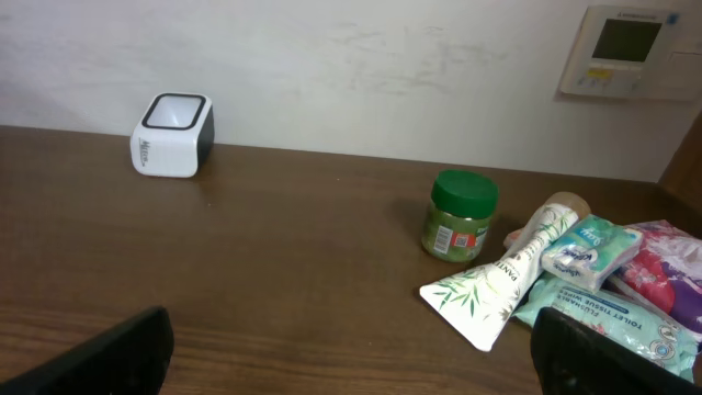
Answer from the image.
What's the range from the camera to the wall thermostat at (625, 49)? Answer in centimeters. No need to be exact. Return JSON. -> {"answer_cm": 54}
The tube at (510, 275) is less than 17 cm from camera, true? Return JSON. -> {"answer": false}
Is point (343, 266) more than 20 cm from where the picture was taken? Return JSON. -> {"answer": true}
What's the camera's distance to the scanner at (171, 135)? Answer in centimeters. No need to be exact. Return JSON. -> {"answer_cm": 48}
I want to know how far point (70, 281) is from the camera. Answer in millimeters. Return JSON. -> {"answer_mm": 325}
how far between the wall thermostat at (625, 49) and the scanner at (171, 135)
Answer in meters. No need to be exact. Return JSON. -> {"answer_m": 0.68}
